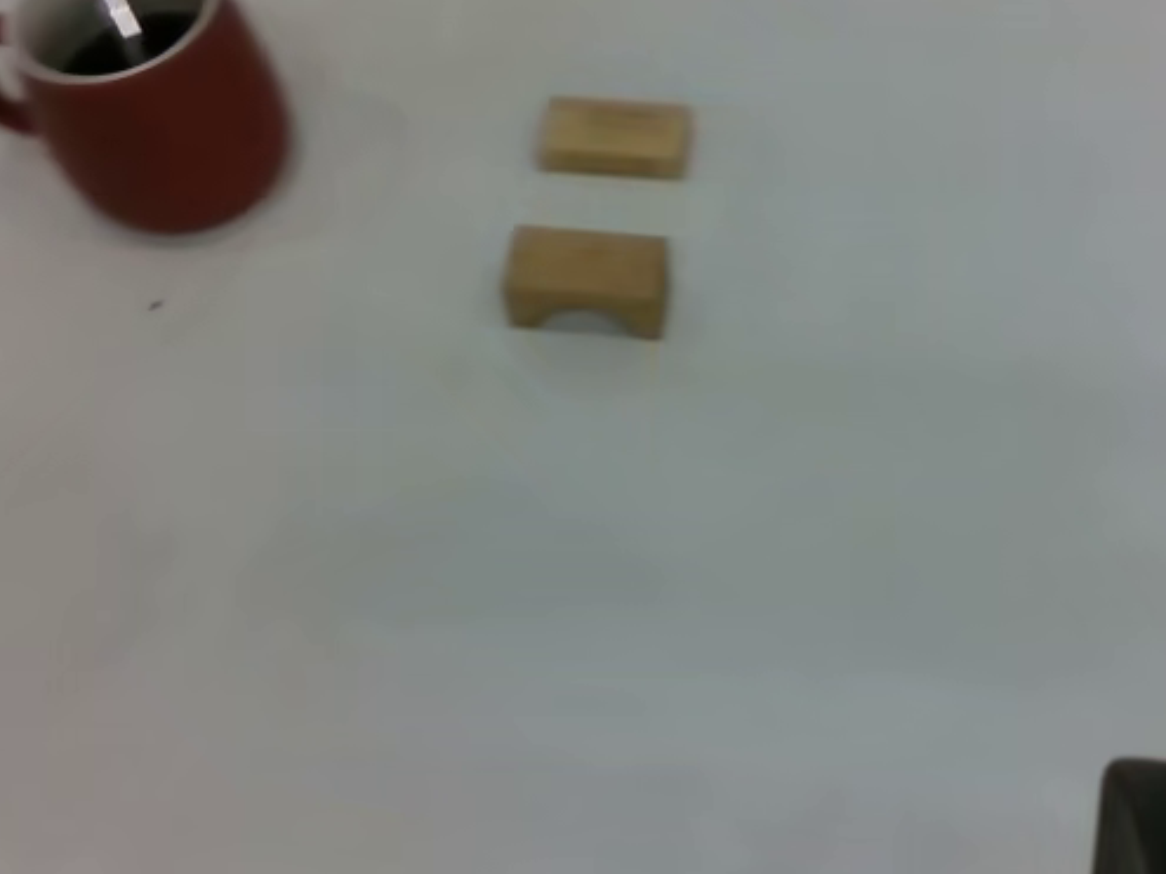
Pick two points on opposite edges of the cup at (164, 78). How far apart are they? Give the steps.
Physical size ~ 8.6 cm
Opposite edges: (47, 143), (252, 31)
Apparent size = sqrt((252 - 47)**2 + (143 - 31)**2) = 234 px
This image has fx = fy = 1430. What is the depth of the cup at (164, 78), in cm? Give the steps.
Distance = focal length * physical size / apparent size = 1430 * 8.6 / 234 = 52.6 cm
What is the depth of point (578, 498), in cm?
51.9
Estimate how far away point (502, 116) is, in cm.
60.7
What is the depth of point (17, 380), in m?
0.543
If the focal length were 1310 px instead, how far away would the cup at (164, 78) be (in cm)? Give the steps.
Distance = focal length * physical size / apparent size = 1310 * 8.6 / 234 = 48.1 cm
